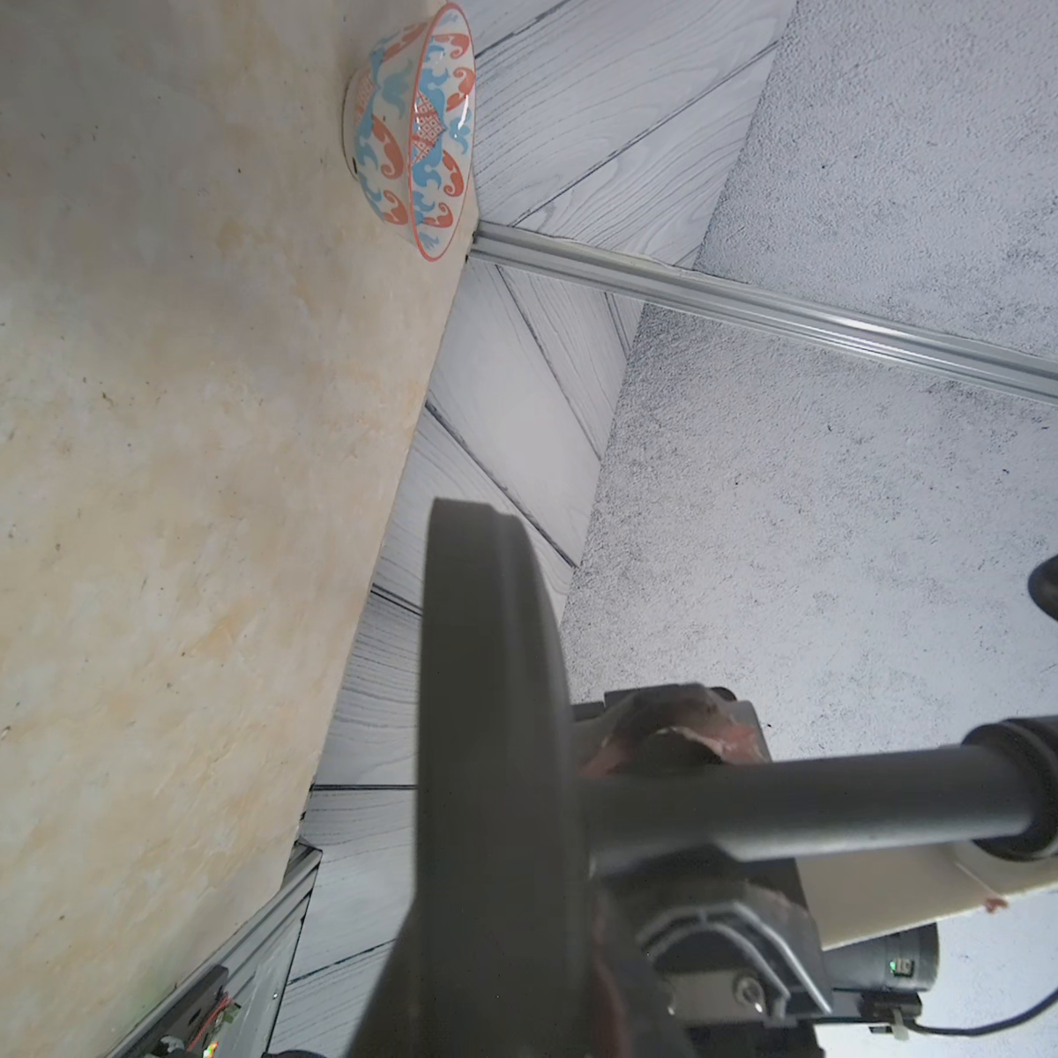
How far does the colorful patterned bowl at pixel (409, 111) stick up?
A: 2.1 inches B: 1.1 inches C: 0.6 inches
A: 2.1 inches
